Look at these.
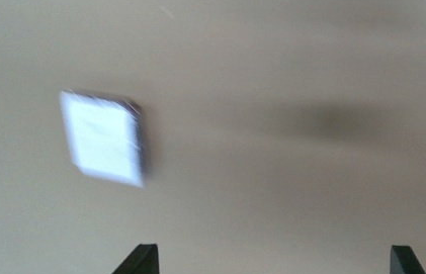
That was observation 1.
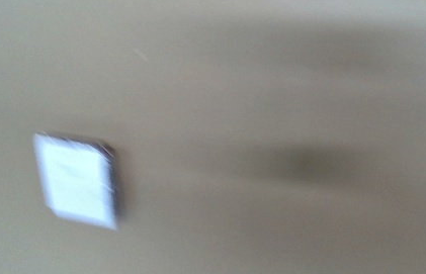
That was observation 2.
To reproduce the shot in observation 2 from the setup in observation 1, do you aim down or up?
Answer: up
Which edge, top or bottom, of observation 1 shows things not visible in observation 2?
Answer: bottom
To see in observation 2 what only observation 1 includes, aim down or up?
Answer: down
